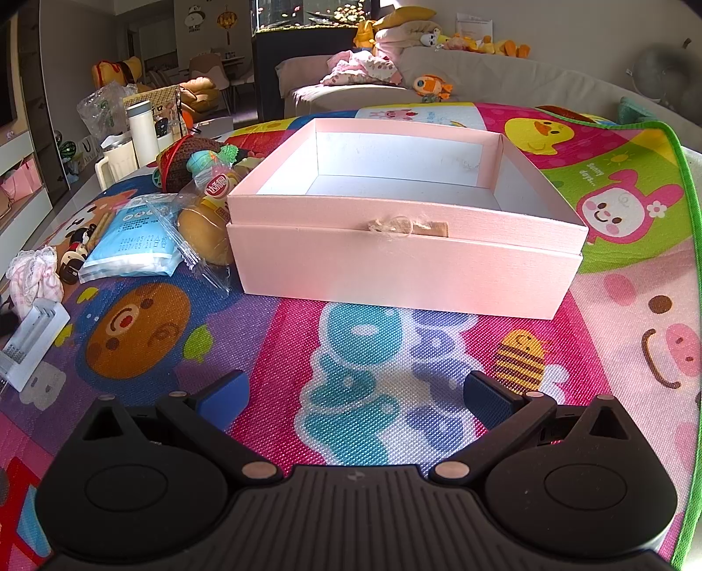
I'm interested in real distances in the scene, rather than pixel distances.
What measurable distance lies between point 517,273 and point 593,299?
0.300 feet

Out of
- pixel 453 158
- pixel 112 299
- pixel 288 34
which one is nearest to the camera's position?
pixel 112 299

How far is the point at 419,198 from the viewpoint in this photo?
293 millimetres

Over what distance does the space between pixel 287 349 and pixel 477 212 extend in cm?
11.7

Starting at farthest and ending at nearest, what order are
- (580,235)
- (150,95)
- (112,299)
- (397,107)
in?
(150,95) > (397,107) > (112,299) > (580,235)

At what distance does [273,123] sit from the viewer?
46.1cm

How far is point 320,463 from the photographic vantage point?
12.3cm

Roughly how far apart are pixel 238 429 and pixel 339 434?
46 mm

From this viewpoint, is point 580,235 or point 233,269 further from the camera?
point 233,269

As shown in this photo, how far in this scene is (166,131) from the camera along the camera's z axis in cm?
69.6

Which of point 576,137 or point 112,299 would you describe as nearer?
point 112,299

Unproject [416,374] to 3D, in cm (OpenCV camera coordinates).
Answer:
(3.0, 3.8, 15.7)

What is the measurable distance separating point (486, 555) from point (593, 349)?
18.0 cm

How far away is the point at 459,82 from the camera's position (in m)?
1.199

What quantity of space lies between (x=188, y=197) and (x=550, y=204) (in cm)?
24.4

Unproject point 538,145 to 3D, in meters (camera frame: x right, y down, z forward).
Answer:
(0.251, -0.209, 0.367)

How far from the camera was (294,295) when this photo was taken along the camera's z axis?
194 mm

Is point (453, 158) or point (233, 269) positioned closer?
point (233, 269)

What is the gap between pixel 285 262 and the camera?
177mm

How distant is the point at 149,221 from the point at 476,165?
299mm

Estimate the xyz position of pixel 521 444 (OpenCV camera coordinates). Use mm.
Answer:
(40, 35, 65)

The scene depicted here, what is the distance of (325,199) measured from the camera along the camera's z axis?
0.151 metres

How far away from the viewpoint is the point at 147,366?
0.155 meters
